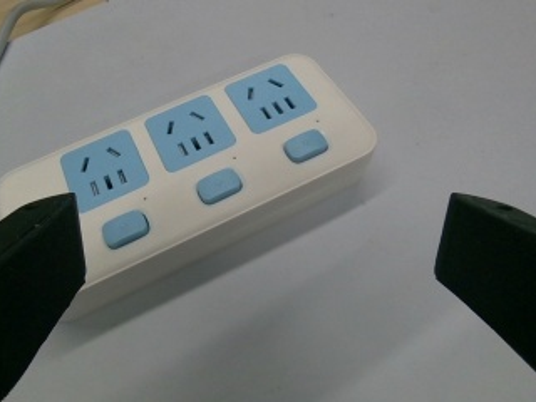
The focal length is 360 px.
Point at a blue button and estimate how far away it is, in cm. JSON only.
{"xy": [307, 144], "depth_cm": 15.6}
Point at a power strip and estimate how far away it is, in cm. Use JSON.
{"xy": [191, 175], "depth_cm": 15.6}
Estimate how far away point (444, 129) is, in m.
0.190
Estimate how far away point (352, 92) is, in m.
0.207
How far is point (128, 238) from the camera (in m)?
0.144
